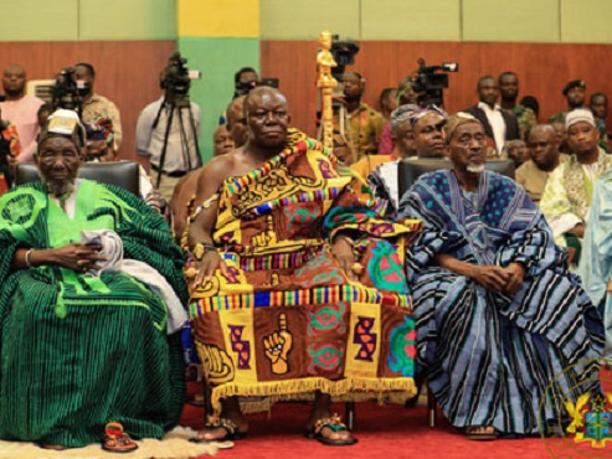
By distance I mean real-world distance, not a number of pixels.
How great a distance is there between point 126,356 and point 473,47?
9.03 m

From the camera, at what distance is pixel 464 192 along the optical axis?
603 cm

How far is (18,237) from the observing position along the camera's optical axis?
5502 millimetres

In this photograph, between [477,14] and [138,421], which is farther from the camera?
[477,14]

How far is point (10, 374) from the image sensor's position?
5186mm

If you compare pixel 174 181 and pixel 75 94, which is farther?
pixel 174 181

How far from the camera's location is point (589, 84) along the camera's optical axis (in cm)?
1391

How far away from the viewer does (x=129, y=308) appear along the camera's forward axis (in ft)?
17.3

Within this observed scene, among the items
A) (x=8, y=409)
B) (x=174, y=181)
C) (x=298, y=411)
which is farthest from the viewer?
(x=174, y=181)

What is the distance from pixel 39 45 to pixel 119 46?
778mm

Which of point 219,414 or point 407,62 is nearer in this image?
point 219,414

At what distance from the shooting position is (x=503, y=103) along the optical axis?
41.4 ft

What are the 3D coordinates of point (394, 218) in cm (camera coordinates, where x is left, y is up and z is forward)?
(-43, 5, 668)

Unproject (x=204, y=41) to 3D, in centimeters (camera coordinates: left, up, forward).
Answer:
(93, 172, 1234)

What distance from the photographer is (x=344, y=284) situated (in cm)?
549

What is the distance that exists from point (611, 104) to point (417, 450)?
941 cm

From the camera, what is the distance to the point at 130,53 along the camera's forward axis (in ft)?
43.0

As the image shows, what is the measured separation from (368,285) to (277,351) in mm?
487

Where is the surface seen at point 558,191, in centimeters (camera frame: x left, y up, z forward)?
(-154, 23, 827)

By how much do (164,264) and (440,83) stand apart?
2809 mm

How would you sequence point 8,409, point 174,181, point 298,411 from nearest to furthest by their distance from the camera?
1. point 8,409
2. point 298,411
3. point 174,181

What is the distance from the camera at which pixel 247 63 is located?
40.8ft

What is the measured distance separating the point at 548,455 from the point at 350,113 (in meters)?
6.12
